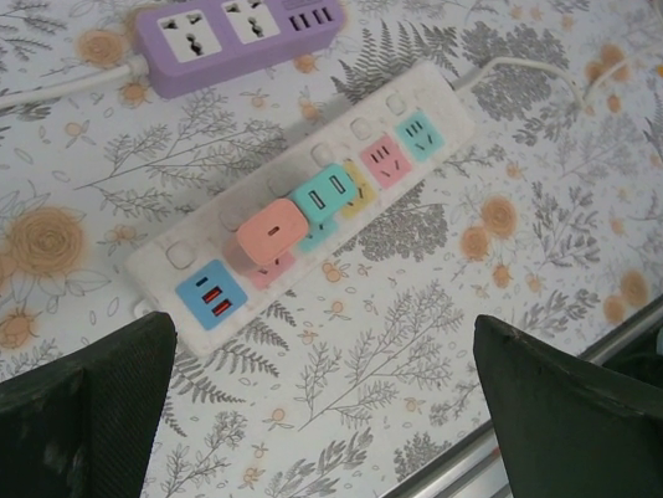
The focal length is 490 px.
Give a pixel on a pink plug, and its distance along the optical axis in centimeters.
(x=272, y=230), 28.4 cm

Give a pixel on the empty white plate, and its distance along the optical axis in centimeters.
can't see any empty white plate

So which is further, the spot at pixel (x=241, y=494) or the spot at pixel (x=349, y=3)?
spot at pixel (x=349, y=3)

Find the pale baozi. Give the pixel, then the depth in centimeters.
no pale baozi in this image

Please tell me the depth of the white socket strip near (x=428, y=87) as seen from the camera. (Unit: centimeters) Just the number.
41.0

